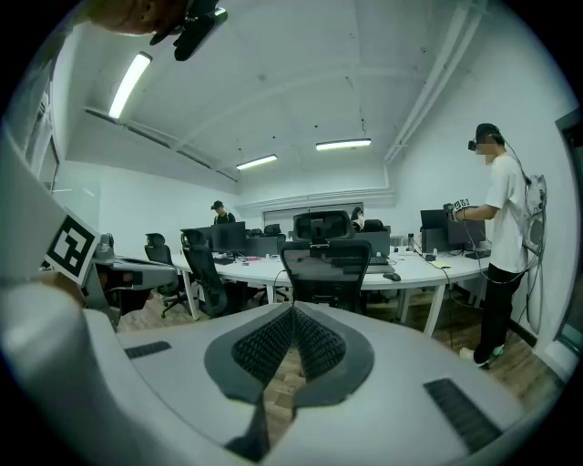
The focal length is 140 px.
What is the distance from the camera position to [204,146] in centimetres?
299.0

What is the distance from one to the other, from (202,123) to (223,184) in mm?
2375

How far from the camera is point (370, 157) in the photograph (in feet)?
11.244

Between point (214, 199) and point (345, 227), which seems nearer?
point (345, 227)

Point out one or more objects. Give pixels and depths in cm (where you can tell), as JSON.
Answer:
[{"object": "white shirt", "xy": [503, 228]}, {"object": "table", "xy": [414, 270], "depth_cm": 73.6}]

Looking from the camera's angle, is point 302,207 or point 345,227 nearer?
point 345,227

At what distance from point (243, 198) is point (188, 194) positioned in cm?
210.7

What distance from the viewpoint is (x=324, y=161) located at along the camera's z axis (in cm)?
387.3

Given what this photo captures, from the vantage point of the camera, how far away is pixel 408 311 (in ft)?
4.029

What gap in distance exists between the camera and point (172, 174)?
8.945 ft

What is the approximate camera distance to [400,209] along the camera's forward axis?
10.618 feet

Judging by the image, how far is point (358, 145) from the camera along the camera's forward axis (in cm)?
252.5

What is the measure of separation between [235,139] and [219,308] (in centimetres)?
373.4

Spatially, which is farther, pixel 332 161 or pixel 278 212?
pixel 278 212

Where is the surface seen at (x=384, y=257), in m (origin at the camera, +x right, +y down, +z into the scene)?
(0.865, 0.227, 1.139)

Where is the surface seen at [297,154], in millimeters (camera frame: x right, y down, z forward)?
(152, -2291, 3694)

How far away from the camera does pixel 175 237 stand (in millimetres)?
2755

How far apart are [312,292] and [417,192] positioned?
3226 millimetres
